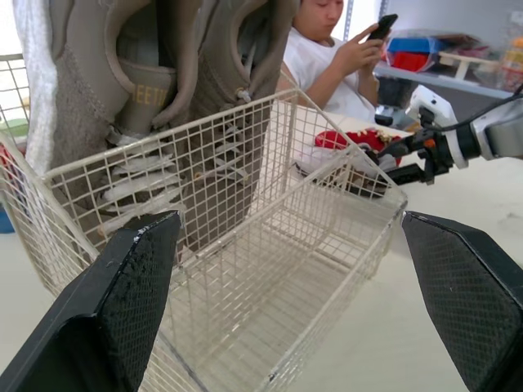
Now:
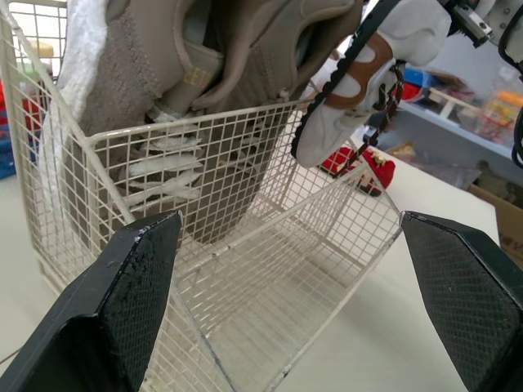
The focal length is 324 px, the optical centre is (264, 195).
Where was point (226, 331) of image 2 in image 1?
[241, 334]
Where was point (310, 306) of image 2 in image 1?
[325, 297]
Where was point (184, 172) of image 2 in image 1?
[164, 187]
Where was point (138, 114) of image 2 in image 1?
[96, 142]
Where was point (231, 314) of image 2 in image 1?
[245, 316]
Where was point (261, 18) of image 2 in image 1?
[202, 24]
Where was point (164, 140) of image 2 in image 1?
[133, 160]
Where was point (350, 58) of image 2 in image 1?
moved
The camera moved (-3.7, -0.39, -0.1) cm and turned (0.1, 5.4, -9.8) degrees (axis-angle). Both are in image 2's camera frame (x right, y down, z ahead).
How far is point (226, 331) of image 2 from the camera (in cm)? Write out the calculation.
Match in image 1: (241, 334)
Lens distortion: small
Without the rotation = (241, 334) rotated by (-0.1, -5.4, 9.8) degrees = (186, 328)
Shift in x = 186 - 226 = -40 px
Pixels from centre = 186 - 264 = -78 px
Depth = (focal length * move right - pixels from centre * move ahead) / shift = (324 * (-3.7) - (-78) * (-0.1)) / (-40) = (-1198.8 - 7.8) / (-40) = -1206.6 / (-40) = 30.2 cm
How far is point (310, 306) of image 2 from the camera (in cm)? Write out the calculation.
Match in image 1: (325, 297)
Lens distortion: small
Without the rotation = (325, 297) rotated by (-0.1, -5.4, 9.8) degrees = (276, 303)
Shift in x = 276 - 310 = -34 px
Pixels from centre = 276 - 264 = 12 px
Depth = (focal length * move right - pixels from centre * move ahead) / shift = (324 * (-3.7) - 12 * (-0.1)) / (-34) = (-1198.8 - (-1.2)) / (-34) = -1197.6 / (-34) = 35.2 cm
